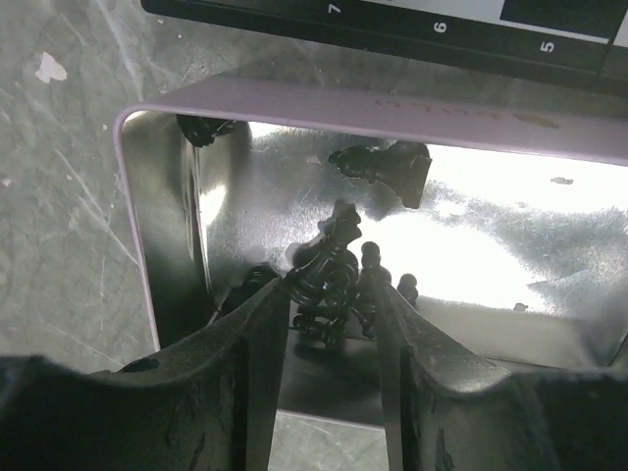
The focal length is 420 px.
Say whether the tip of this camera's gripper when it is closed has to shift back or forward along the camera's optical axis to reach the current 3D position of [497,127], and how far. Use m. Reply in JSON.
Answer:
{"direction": "back", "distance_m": 0.035}

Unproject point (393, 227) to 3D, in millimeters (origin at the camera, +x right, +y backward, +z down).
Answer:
(33, -172, -3)

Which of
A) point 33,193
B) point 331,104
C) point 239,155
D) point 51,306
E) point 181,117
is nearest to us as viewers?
point 331,104

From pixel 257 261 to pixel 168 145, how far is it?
0.07 m

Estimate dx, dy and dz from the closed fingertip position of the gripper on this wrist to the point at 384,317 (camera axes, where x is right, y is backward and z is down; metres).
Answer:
(0.014, 0.027, 0.005)

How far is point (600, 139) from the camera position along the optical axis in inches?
4.32

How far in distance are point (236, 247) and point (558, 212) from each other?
0.438 feet

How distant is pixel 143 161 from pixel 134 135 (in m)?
0.01

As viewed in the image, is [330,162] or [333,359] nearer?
[330,162]

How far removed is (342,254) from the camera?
17.9 cm

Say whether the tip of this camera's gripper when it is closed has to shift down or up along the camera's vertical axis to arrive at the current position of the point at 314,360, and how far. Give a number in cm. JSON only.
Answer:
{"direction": "down", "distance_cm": 3.7}

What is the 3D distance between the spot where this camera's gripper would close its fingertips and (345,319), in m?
0.05

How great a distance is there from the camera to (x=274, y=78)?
0.15 metres

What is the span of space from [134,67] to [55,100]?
0.04 m

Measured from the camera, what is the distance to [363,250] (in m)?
0.18

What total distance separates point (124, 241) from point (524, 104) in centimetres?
18.2

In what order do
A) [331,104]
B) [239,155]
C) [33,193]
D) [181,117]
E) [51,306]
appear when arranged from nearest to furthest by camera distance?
[331,104] → [181,117] → [239,155] → [33,193] → [51,306]

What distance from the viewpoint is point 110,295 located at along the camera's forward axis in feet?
0.75

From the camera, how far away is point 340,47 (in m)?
0.15

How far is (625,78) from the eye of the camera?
0.12 meters

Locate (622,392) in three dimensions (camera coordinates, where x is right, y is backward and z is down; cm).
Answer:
(2.4, -3.1, 1.2)

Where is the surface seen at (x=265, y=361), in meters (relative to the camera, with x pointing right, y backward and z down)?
(-0.012, -0.113, 0.033)

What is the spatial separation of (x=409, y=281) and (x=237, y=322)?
0.10m

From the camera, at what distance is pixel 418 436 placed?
0.07 metres

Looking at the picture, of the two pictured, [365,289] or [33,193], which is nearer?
[365,289]

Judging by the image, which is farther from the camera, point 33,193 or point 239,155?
point 33,193

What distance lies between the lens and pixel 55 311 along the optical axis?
242 millimetres
